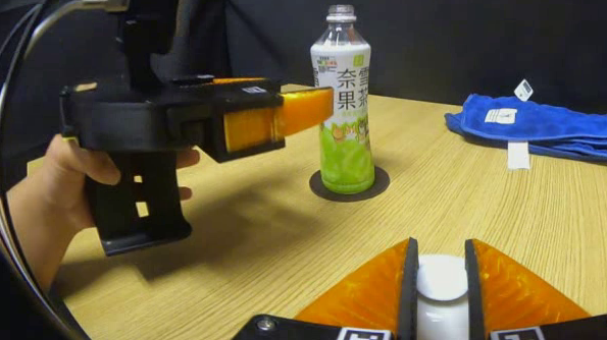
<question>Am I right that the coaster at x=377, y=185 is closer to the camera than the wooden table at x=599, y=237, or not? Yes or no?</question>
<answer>No.</answer>
